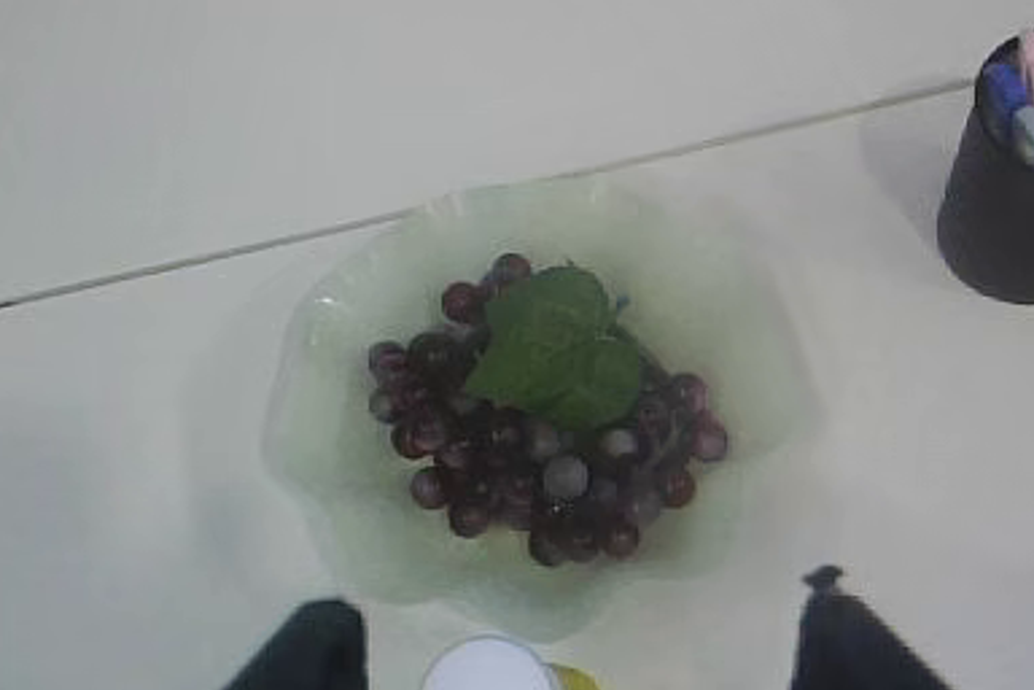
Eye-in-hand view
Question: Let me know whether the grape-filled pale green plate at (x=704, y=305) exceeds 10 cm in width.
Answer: Yes

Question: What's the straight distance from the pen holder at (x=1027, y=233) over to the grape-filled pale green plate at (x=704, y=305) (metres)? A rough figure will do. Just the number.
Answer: 0.14

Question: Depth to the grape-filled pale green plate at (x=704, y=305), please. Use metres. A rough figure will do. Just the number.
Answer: 0.60

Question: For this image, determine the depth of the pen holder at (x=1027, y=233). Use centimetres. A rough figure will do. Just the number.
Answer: 58

